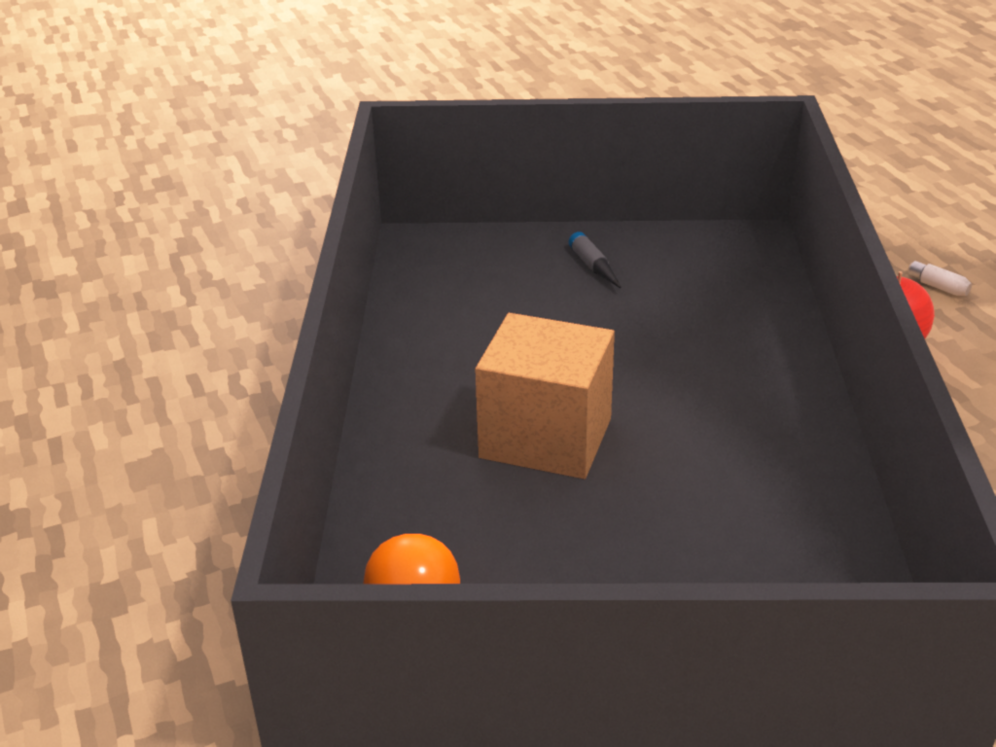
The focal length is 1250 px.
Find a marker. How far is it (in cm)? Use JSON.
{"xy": [592, 257], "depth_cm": 108.1}
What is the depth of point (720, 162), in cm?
112.5
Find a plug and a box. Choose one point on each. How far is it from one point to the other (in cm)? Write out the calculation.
Plug: pixel (940, 278), depth ≈ 105.1 cm
Box: pixel (545, 394), depth ≈ 83.7 cm
Gap across the image ≈ 35.2 cm
Depth gap = 105.1 - 83.7 = 21.4 cm
Straight-line distance = √(gap across the image² + depth gap²) = √(35.2² + 21.4²) = 41.2 cm
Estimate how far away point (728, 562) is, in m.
0.80
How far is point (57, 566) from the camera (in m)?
0.82
